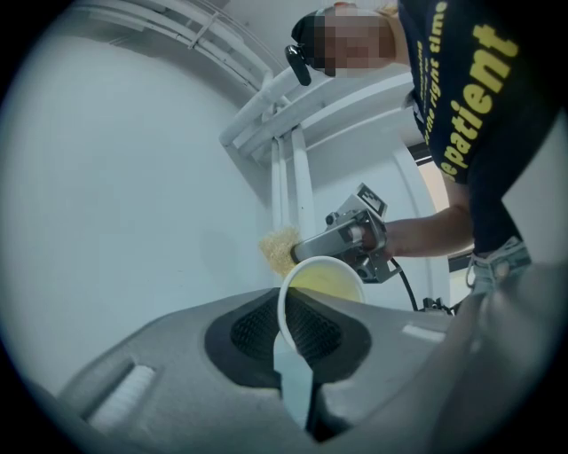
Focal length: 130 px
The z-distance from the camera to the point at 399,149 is 603 millimetres.
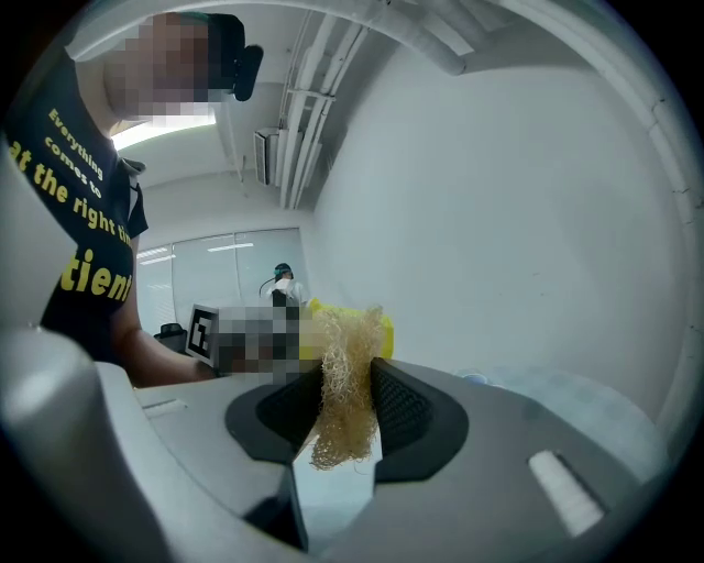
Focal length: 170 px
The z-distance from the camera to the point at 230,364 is 150 millimetres.
